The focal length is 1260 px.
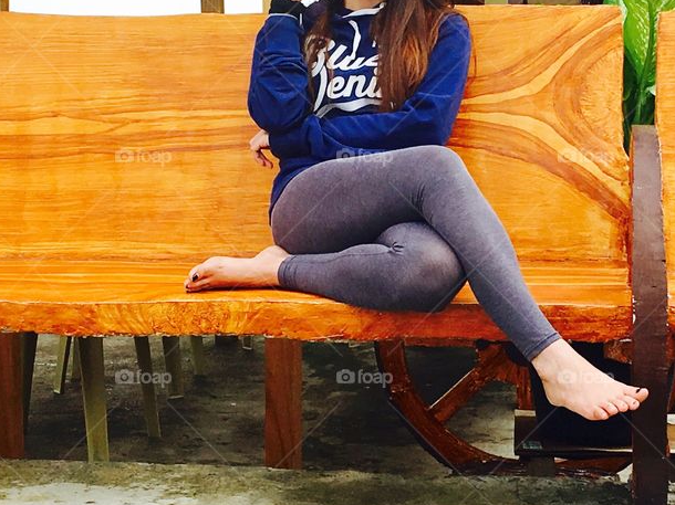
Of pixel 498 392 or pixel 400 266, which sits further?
pixel 498 392

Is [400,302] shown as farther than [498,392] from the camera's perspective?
No

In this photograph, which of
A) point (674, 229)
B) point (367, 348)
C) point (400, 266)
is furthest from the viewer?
point (367, 348)

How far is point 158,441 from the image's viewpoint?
441 cm

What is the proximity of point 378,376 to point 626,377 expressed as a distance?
2.01 metres

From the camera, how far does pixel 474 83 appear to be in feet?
9.26

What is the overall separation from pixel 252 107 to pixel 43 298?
0.59 m

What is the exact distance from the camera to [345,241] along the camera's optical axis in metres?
2.42

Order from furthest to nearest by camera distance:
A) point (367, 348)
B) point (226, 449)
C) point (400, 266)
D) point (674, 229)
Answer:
point (367, 348), point (226, 449), point (674, 229), point (400, 266)

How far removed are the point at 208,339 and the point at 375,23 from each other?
3.43m

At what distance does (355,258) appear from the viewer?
2.28 metres

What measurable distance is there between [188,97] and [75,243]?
0.43m

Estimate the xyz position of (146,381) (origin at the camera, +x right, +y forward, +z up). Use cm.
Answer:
(-64, 425, -43)

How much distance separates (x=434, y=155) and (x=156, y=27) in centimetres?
98

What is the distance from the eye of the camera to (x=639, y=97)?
357cm

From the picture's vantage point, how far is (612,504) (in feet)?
8.19

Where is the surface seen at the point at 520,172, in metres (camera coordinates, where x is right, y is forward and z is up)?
(0.40, 2.78, 0.18)

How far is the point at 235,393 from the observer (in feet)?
16.4

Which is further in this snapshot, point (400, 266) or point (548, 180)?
point (548, 180)

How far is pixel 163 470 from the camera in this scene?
2.73 meters

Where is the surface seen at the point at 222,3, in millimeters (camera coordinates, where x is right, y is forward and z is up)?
(-541, 5931, 1176)

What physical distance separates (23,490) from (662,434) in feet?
4.21

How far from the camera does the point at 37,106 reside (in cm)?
297
